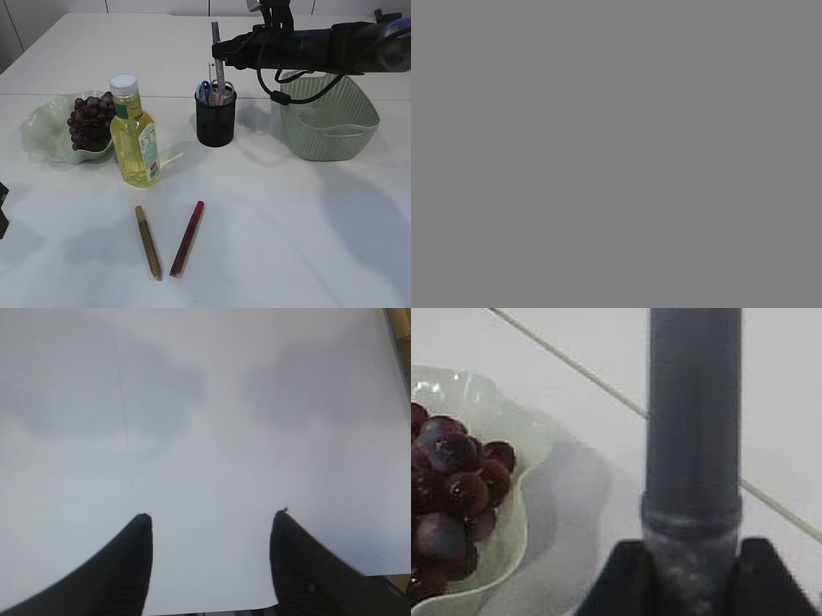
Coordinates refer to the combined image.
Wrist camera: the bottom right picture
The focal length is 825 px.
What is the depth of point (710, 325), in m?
0.10
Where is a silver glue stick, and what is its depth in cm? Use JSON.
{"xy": [693, 475], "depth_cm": 10.3}
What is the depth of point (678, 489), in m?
0.10
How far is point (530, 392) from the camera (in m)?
0.52
